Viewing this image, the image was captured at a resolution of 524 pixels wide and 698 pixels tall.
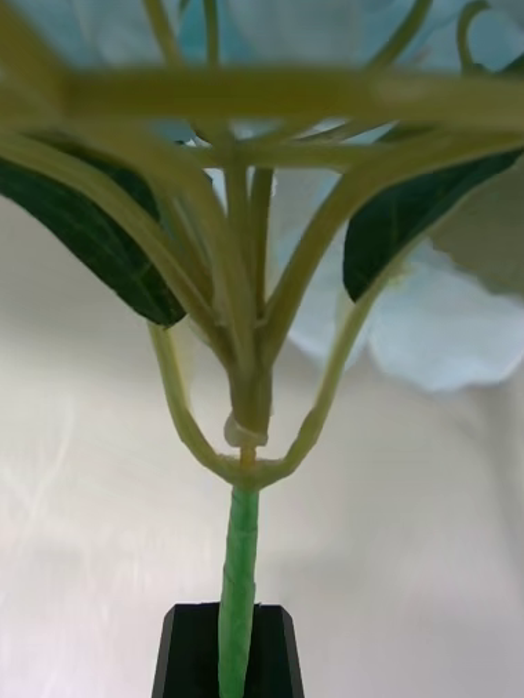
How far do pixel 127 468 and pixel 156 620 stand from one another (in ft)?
0.167

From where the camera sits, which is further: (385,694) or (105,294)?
(385,694)

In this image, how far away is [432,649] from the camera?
164mm

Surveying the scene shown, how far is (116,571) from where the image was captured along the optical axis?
159 millimetres

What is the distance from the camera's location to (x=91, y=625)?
0.536 ft

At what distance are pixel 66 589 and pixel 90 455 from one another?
4.6 cm

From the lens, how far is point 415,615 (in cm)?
16.1

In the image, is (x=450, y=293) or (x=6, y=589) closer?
(x=450, y=293)

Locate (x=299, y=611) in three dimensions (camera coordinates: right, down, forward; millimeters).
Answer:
(11, 78, 161)

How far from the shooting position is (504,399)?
0.146 meters

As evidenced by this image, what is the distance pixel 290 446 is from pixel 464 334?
54mm

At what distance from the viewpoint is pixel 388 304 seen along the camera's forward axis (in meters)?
0.139

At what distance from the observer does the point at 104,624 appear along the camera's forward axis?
0.536 ft

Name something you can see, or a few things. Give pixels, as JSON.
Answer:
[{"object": "stem", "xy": [236, 599]}]

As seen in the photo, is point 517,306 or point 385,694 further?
point 385,694

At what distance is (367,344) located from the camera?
0.466 ft

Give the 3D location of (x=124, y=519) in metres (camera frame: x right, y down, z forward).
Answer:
(-0.040, 0.050, 0.155)
